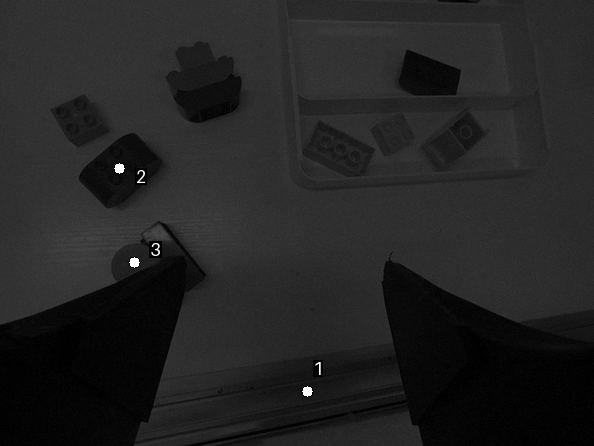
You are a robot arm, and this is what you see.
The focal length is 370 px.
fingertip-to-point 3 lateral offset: Left by 13.1 centimeters.
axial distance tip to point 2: 14.4 centimeters.
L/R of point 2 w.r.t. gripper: Left.
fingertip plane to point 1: 2.1 centimeters.
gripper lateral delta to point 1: Right by 1.6 centimeters.
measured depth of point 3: 30.3 centimeters.
